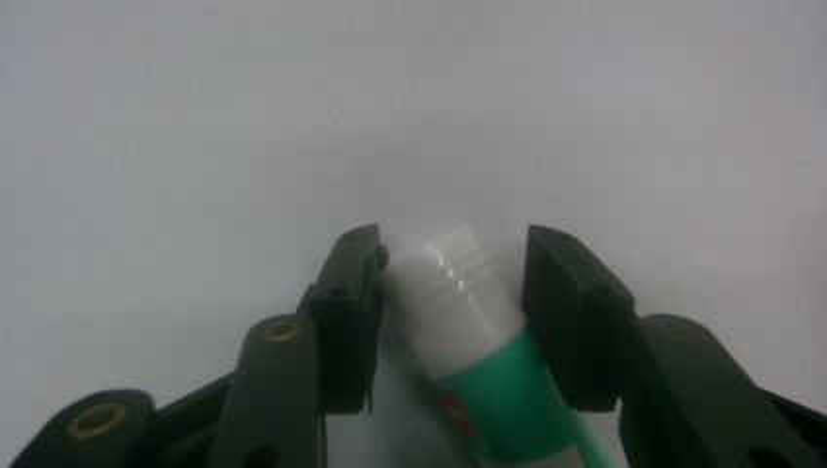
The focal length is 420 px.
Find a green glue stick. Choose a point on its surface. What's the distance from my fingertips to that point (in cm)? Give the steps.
Where the fingertips would meet: at (450, 262), depth ≈ 11.4 cm
Green glue stick: at (455, 307), depth ≈ 7.9 cm
Forward = object depth - fingertip depth = 7.9 - 11.4 = -3.5 cm
Right of the fingertips ≈ -0.2 cm
Down from the fingertips ≈ 0.6 cm
Distance = sqrt(forward^2 + right^2 + down^2) = sqrt((-3.5)^2 + (-0.2)^2 + 0.6^2) = 3.6 cm
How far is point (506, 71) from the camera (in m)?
0.122
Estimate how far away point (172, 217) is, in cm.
11.1
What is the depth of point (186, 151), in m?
0.114
